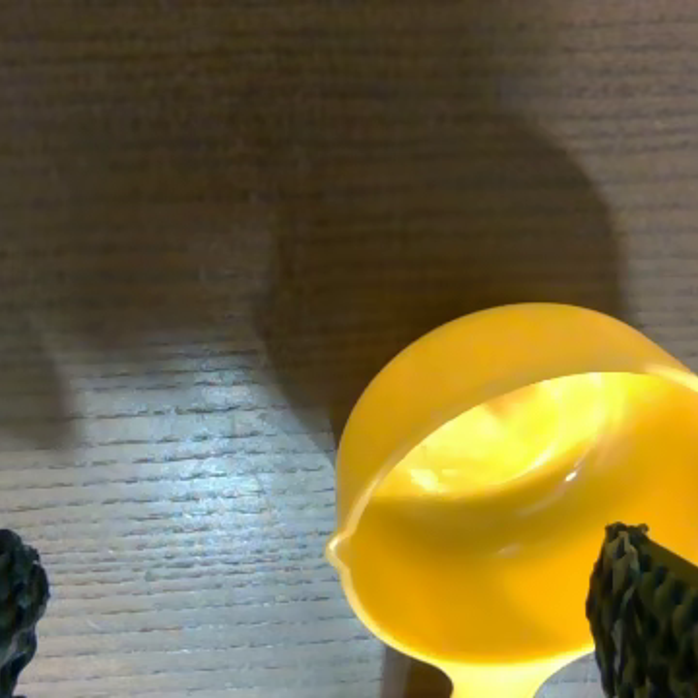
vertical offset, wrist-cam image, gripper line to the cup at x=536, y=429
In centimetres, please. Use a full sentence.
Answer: In tool coordinates, the vertical delta from the gripper's pointing axis to the cup is 0.5 centimeters up.
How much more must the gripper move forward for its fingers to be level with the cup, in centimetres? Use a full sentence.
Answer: The forward distance from the fingertips along the gripper's pointing direction to the cup is 3.1 centimeters.
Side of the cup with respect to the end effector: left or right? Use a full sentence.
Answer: With respect to the fingers, the cup is located on the right.
